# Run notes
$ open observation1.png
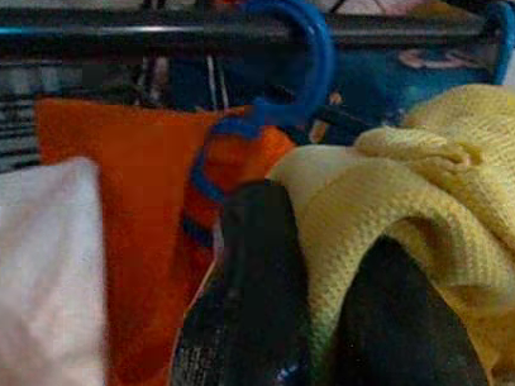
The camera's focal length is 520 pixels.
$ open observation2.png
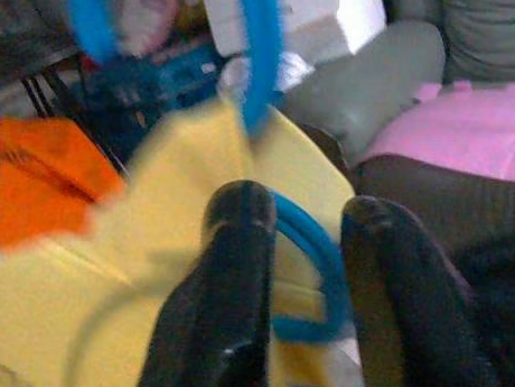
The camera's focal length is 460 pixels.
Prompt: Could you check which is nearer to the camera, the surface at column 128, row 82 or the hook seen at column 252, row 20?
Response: Pretty sure it's the hook seen at column 252, row 20.

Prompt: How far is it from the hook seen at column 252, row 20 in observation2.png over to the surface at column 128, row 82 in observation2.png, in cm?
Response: Looks like 104.0 cm.

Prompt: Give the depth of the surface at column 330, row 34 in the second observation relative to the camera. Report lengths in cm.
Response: Roughly 98.4 cm from the viewpoint.

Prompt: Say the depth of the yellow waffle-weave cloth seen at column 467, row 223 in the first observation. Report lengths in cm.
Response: Close to 6.8 cm.

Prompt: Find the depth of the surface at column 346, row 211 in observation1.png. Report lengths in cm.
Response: Roughly 6.8 cm.

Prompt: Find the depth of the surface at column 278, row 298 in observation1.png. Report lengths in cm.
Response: Roughly 6.0 cm from the viewpoint.

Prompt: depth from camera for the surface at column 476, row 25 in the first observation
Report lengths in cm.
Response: About 32.3 cm from the camera.

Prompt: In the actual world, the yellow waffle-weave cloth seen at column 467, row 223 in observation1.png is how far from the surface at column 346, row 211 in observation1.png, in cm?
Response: They're about 1.6 cm apart.

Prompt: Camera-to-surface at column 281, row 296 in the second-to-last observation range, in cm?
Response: Close to 6.1 cm.

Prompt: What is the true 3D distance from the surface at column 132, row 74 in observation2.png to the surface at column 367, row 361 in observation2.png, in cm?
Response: They're about 107.4 cm apart.

